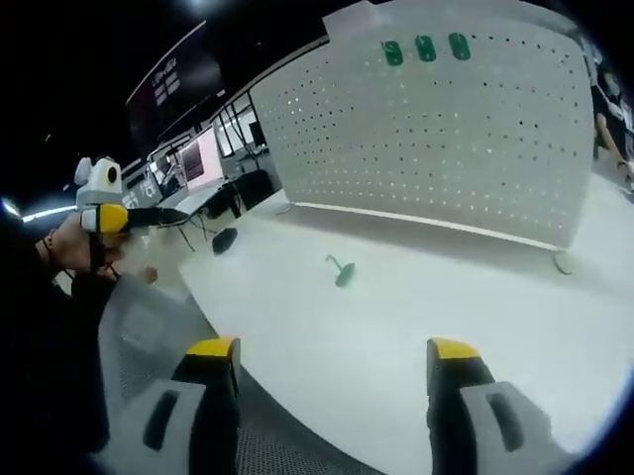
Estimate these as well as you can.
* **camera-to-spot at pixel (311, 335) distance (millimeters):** 250
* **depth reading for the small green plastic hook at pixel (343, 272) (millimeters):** 327
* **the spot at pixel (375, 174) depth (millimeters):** 382
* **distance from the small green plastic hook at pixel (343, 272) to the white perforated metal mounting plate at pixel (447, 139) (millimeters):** 268
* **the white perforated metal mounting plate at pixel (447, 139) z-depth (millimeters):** 254
